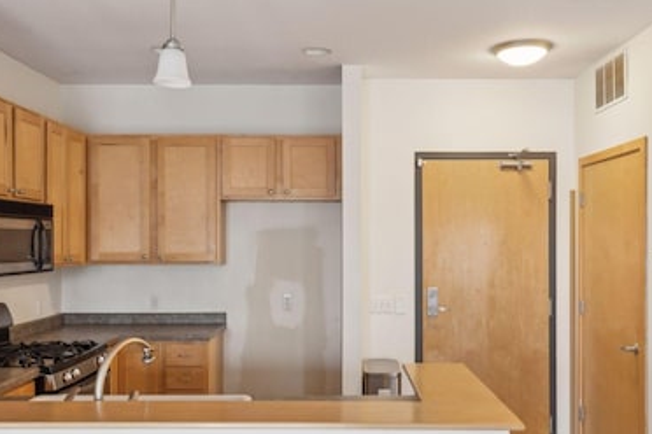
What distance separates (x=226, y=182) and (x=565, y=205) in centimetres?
238

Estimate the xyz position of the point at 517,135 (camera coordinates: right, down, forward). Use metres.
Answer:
(1.36, -0.57, 4.76)

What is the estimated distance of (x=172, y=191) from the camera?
15.3 feet

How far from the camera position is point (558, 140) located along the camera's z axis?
4757 mm

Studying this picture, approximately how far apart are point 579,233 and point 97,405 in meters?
3.60

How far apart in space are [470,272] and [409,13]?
6.55 feet

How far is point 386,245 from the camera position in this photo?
471cm

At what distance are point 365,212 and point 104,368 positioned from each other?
2.83 metres

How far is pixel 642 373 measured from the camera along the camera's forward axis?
11.9ft

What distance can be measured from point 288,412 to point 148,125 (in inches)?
138

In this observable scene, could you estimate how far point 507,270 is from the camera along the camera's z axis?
4.70 metres

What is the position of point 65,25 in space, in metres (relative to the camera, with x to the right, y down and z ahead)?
(-1.39, -1.02, 3.63)

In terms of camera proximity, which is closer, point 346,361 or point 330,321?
point 346,361

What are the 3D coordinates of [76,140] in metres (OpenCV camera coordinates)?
(-1.68, -0.51, 4.52)

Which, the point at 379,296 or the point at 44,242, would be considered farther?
the point at 379,296

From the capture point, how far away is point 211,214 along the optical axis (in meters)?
4.66

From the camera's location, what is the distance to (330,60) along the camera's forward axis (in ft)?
14.1

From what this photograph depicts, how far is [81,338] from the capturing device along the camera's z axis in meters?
4.26

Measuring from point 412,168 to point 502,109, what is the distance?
76 centimetres

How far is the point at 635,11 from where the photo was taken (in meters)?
3.41
